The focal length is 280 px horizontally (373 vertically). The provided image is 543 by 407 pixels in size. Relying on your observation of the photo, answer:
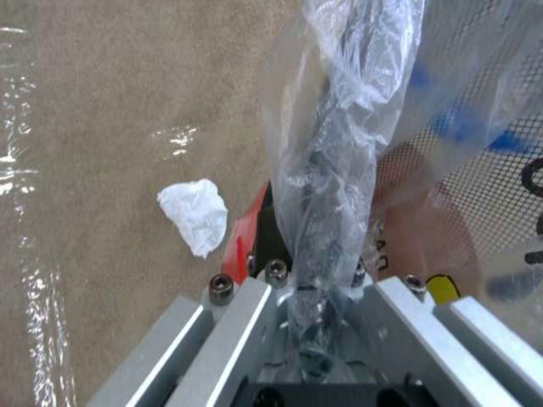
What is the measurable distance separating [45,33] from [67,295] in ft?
1.087

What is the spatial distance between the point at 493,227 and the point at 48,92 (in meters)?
0.586

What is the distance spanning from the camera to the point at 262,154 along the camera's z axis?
1.772 feet

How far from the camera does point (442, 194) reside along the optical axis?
0.703 feet

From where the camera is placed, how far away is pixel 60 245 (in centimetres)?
39.8

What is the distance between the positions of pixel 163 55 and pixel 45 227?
292 millimetres

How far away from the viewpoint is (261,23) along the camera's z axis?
61.6 centimetres

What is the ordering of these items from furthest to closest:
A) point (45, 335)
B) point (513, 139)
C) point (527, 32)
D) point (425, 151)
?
point (45, 335) → point (425, 151) → point (513, 139) → point (527, 32)

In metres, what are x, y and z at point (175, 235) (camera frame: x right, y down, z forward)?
(-0.157, 0.039, 0.453)

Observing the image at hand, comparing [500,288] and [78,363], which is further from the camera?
[78,363]

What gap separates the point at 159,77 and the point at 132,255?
24.7cm

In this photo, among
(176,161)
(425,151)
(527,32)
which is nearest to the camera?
(527,32)

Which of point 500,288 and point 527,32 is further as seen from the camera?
point 500,288

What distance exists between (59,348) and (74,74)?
323mm

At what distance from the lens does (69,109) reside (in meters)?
0.443

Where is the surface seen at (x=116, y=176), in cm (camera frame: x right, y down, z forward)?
(-24.9, -3.3, 44.3)

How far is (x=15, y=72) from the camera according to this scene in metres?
0.430

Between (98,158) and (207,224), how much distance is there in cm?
18.9

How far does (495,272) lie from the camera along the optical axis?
0.191 metres

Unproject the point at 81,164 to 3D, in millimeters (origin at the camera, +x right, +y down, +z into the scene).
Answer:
(-298, -46, 431)

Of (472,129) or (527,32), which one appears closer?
(527,32)

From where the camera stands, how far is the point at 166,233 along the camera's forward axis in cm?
44.9

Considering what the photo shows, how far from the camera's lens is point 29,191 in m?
0.399
